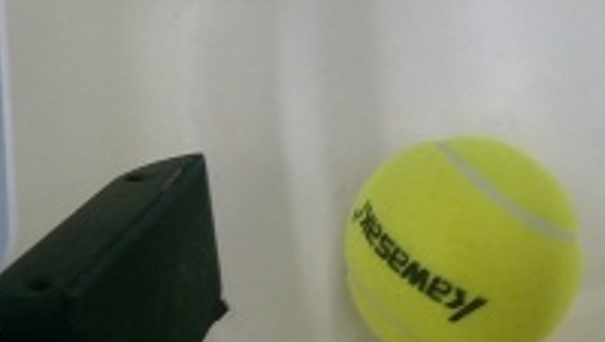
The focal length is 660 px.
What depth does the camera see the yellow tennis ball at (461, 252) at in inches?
About 6.9 inches.
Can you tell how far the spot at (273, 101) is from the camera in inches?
About 9.7 inches.
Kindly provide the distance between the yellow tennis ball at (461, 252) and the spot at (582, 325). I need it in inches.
About 2.6 inches.
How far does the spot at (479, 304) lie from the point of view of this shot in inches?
About 6.8 inches.
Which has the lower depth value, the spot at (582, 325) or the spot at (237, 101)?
The spot at (582, 325).
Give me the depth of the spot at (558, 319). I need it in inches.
About 6.8 inches.
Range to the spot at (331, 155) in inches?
About 9.3 inches.
